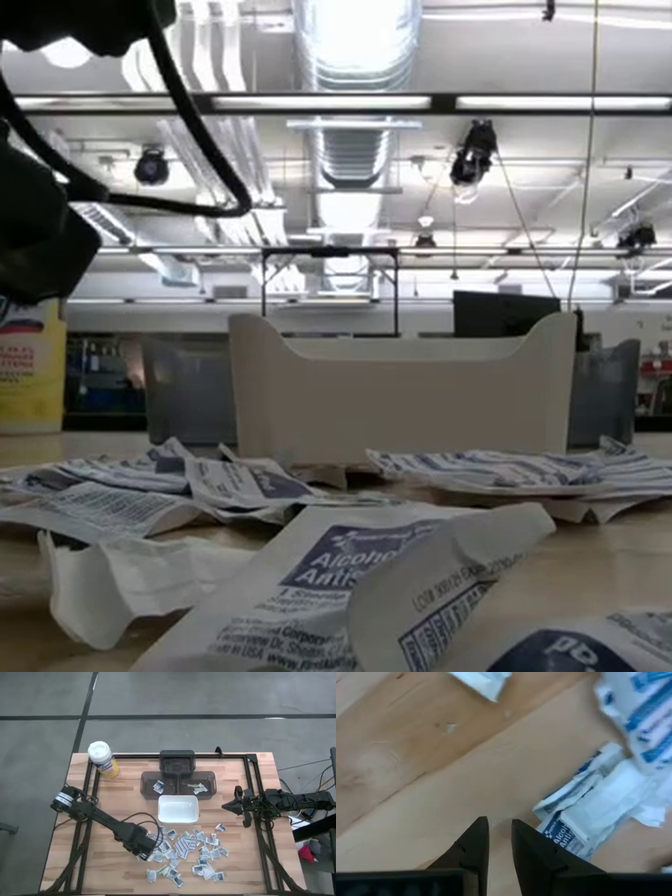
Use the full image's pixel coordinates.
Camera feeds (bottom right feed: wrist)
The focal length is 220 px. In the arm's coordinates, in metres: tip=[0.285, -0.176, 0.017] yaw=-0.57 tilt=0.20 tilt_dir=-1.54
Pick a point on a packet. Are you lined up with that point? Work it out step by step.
Packet: at (570, 831)
Spot straight below the gripper: (499, 816)
Offset right in the image ~ 0.038 m
Offset up in the image ~ -0.006 m
Image right, in the arm's axes = (cos(yaw), sin(yaw)) = (cos(-0.57), sin(-0.57)) = (0.842, -0.540)
Image up, in the arm's axes = (-sin(yaw), cos(yaw)) = (0.540, 0.842)
Move = offset right * image right + offset up * image up = 0.038 * (0.842, -0.540) + (-0.006) * (0.540, 0.842) = (0.029, -0.026) m
Target = tip + move = (0.285, -0.176) + (0.029, -0.026) = (0.314, -0.202) m
Length of the move = sqrt(0.029**2 + (-0.026)**2) = 0.039 m
Lined up (within 0.02 m)? 0.039 >= 0.02, so no
